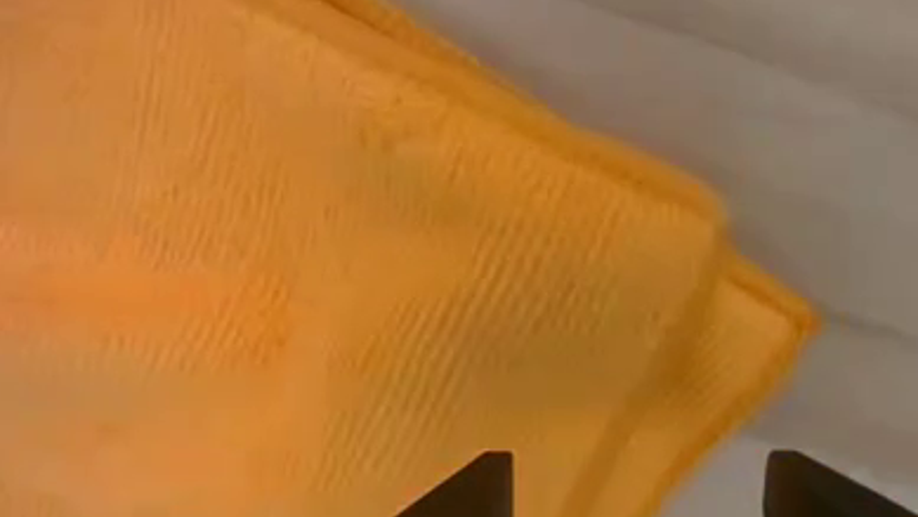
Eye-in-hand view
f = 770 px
Compared with the fingertips, the orange towel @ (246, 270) sits off to the side by 7.3 centimetres left.
Counting only the direction the gripper points, the orange towel is ahead of the jaw tips by 4.5 centimetres.
